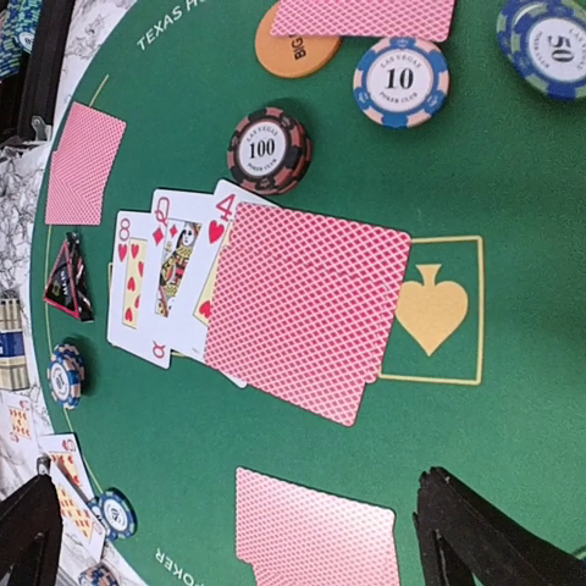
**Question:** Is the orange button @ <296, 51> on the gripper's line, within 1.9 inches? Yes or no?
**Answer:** no

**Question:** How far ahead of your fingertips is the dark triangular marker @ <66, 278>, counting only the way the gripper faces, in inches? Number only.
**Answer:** 8.1

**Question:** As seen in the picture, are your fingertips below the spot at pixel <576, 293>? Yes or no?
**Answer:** yes

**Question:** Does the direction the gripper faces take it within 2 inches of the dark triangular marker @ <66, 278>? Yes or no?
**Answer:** no

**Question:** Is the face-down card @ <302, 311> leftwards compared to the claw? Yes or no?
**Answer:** no

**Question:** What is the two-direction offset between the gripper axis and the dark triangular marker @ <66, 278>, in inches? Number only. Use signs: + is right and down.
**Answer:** -4.9, 1.3

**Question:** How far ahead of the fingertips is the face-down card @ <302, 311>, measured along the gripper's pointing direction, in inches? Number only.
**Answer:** 4.0

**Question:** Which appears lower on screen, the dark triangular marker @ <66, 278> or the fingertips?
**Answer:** the fingertips

